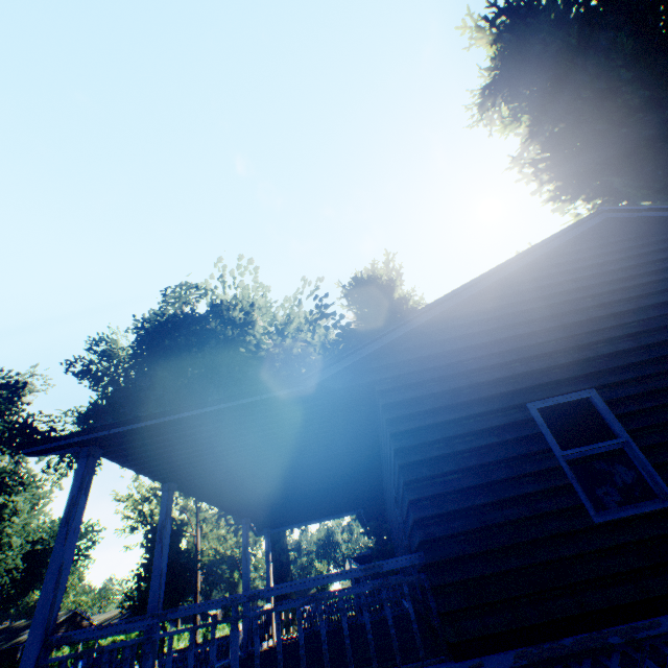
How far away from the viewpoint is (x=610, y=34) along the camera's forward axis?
41.6 ft

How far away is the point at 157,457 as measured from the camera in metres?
6.39

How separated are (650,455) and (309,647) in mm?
8566

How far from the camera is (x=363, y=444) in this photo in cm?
784

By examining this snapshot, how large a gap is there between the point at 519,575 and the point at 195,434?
5.13m

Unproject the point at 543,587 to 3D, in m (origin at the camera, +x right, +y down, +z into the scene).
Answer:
(2.34, 2.84, 3.74)

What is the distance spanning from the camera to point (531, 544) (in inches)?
157

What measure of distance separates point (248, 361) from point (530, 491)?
74.4ft

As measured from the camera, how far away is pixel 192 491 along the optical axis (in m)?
8.29

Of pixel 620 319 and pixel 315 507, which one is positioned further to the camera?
pixel 315 507

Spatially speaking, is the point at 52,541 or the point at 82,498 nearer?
the point at 82,498

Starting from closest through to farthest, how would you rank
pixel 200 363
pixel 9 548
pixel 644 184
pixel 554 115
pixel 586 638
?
pixel 586 638, pixel 644 184, pixel 554 115, pixel 200 363, pixel 9 548

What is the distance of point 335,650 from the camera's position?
22.1ft

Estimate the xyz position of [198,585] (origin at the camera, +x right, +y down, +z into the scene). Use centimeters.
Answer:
(-1674, 3110, 4138)

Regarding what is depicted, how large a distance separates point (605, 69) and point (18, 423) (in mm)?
41621

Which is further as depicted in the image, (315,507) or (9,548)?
(9,548)

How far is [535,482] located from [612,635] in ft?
4.88

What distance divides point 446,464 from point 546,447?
1390 mm

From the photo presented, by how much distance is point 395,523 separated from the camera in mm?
9367

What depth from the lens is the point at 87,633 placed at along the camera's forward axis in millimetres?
4117

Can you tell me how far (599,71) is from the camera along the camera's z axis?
11648mm

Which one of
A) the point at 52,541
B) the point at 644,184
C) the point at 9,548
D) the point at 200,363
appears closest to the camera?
the point at 644,184

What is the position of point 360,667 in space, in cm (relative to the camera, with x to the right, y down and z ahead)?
(38, 473, 474)
